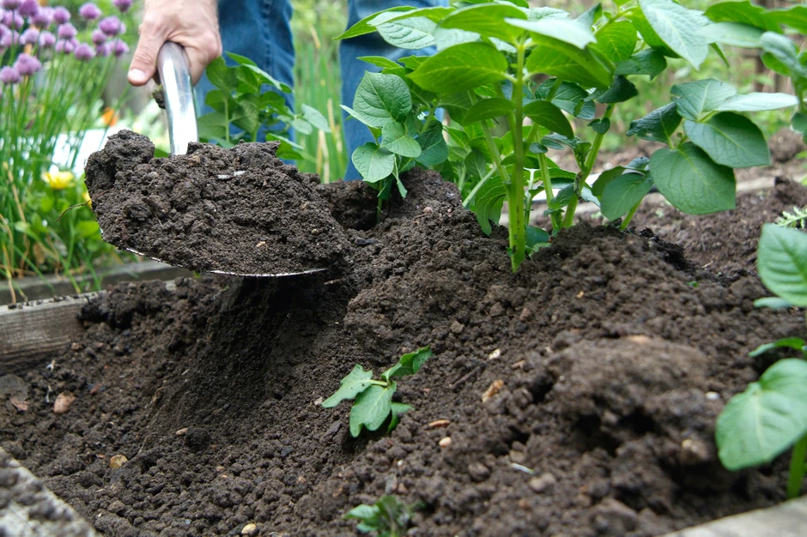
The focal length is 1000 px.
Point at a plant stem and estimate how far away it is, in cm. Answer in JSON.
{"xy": [585, 171], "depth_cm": 78.8}
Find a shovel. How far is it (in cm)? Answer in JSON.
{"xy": [185, 130], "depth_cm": 96.8}
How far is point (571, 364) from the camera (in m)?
0.664
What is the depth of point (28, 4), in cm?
122.7
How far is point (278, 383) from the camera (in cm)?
89.1
